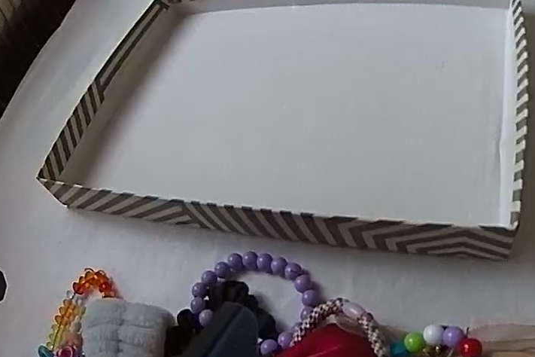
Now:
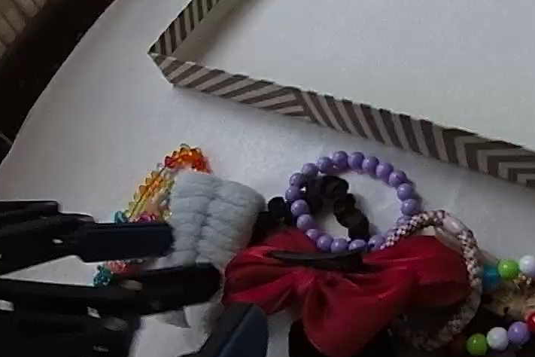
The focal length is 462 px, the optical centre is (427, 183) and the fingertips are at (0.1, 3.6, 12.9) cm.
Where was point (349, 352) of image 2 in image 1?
out of view
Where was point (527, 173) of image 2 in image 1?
[415, 243]
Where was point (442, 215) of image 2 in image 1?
[340, 303]
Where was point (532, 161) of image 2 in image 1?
[417, 232]
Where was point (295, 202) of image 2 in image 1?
[201, 312]
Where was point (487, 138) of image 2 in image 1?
[368, 220]
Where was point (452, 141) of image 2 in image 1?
[336, 228]
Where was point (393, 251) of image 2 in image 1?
[301, 347]
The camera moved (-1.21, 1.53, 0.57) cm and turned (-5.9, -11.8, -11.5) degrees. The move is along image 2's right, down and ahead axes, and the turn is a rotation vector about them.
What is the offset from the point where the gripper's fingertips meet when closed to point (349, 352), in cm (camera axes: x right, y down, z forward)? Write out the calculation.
In image 1: out of view, so can't triangulate
Depth: about 15.3 cm
Right of the camera: about -2.7 cm
Down from the camera: about 5.9 cm
From the fingertips = (right, down, depth) - fingertips = (-2.7, 5.9, 15.3) - (0.1, 3.6, 12.9) = (-2.8, 2.3, 2.4) cm
Would closing now pinch that exact spot? no
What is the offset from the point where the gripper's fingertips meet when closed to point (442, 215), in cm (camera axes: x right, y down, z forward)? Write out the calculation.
In image 1: (340, 303)
Lens distortion: too large to triangulate
Depth: about 21.1 cm
Right of the camera = (x - centre x) * depth / focal length = (442 - 427) * 21.1 / 462 = 0.7 cm
Down from the camera = (y - centre y) * depth / focal length = (215 - 183) * 21.1 / 462 = 1.5 cm
From the fingertips = (right, down, depth) - fingertips = (0.7, 1.5, 21.1) - (0.1, 3.6, 12.9) = (0.6, -2.1, 8.2) cm
Would closing now pinch that exact spot? no
